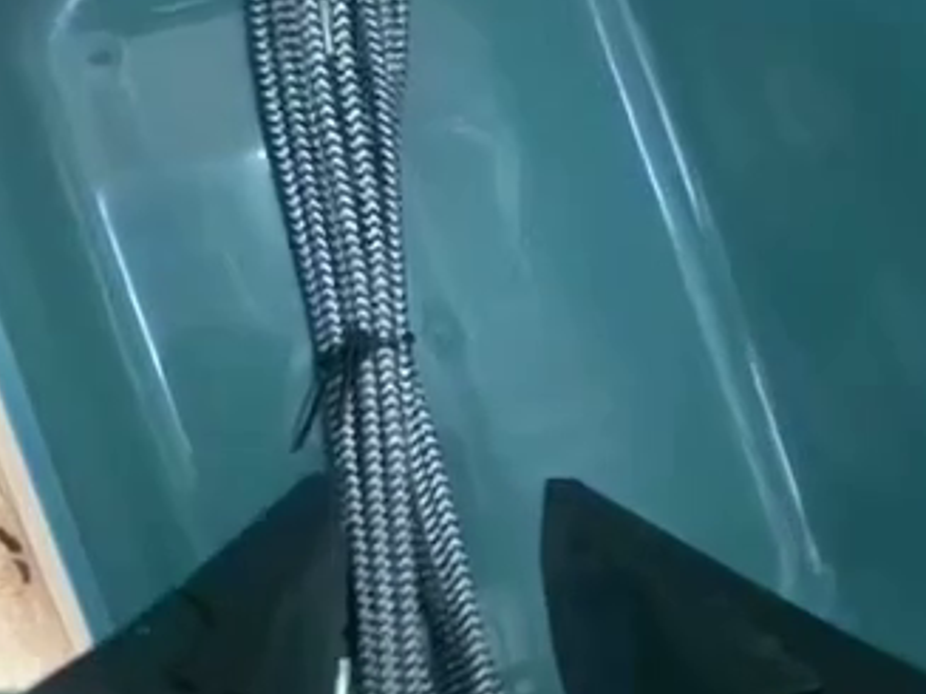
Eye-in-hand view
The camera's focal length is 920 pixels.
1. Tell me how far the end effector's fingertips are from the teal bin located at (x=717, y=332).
8.7 cm
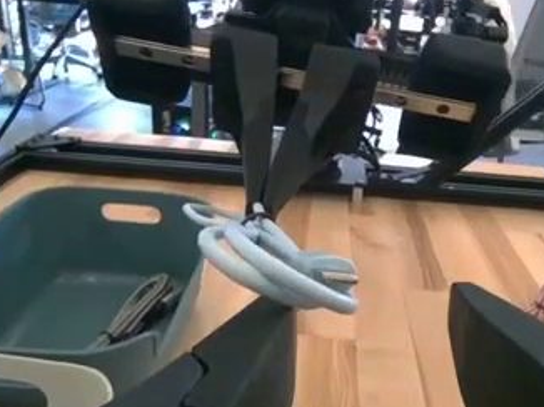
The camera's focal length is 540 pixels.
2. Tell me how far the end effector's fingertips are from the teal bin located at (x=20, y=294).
37.5 cm
